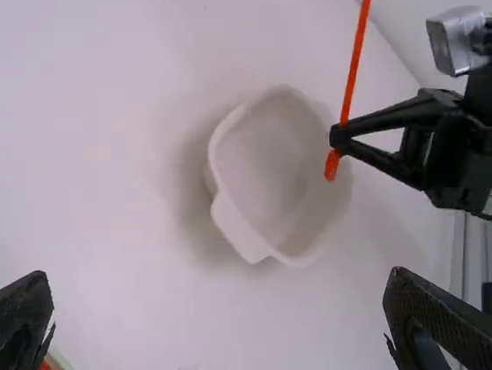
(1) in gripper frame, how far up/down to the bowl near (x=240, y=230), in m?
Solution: Down by 0.088 m
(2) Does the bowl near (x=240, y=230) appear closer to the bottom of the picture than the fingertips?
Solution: No
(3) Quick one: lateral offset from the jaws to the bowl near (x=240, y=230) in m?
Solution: Right by 0.017 m
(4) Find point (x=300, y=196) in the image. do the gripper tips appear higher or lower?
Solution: Lower
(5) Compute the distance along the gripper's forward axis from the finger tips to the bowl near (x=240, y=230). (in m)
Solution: Roughly 0.141 m
